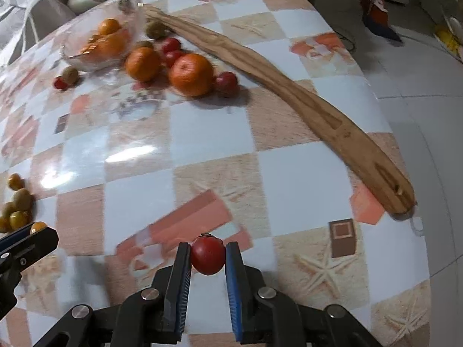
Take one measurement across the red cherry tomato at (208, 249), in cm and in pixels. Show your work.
Physical size ≈ 2.2 cm
Edge pixels: (208, 233), (208, 275)
Apparent size = 275 - 233 = 42 px
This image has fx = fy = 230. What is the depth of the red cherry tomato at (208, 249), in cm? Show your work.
Distance from the camera = focal length * physical size / apparent size = 230 * 2.2 / 42 = 12.0 cm
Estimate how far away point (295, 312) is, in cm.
6.1
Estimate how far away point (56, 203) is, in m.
0.201
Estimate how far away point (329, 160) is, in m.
0.153
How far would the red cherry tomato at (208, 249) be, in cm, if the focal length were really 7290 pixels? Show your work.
Distance from the camera = focal length * physical size / apparent size = 7290 * 2.2 / 42 = 381.9 cm
